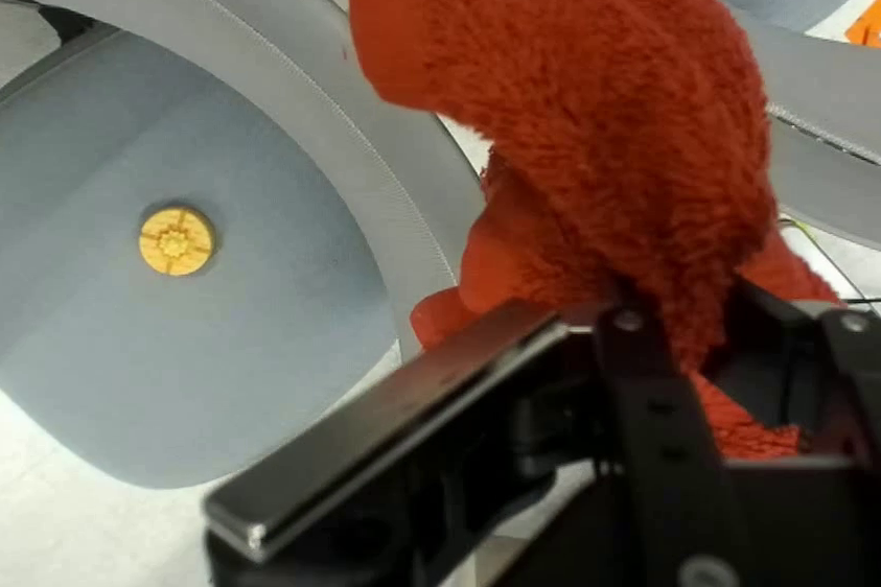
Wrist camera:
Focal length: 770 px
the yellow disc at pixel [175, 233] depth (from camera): 79.1 cm
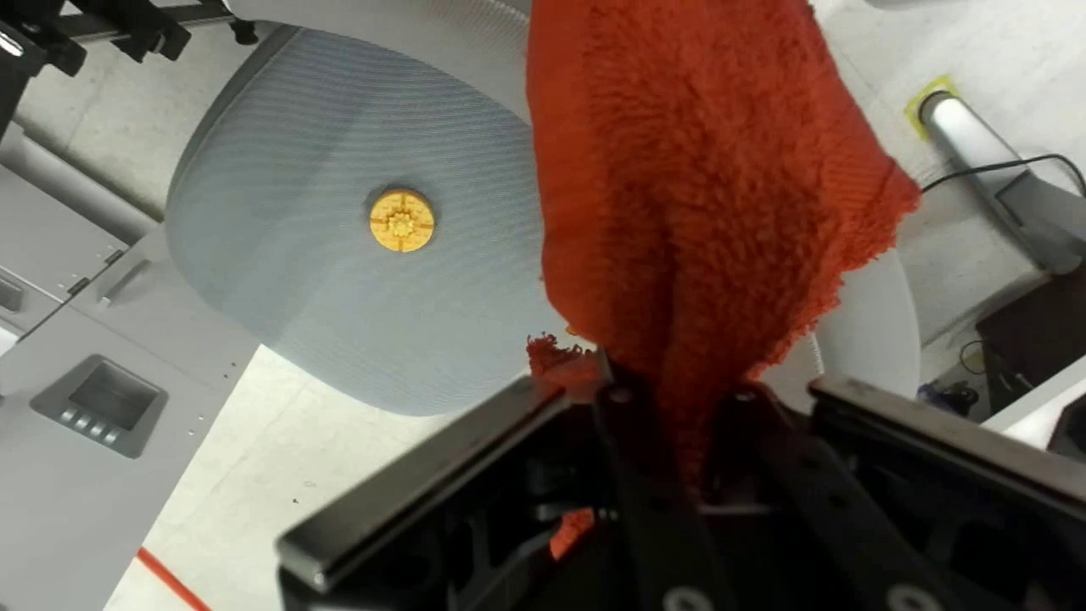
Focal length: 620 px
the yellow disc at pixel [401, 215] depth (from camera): 69.1 cm
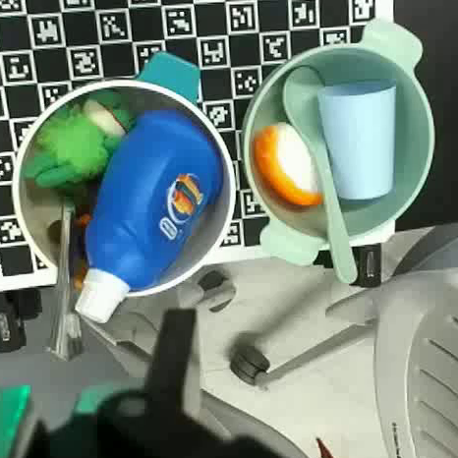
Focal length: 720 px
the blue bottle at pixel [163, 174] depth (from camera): 46.2 cm
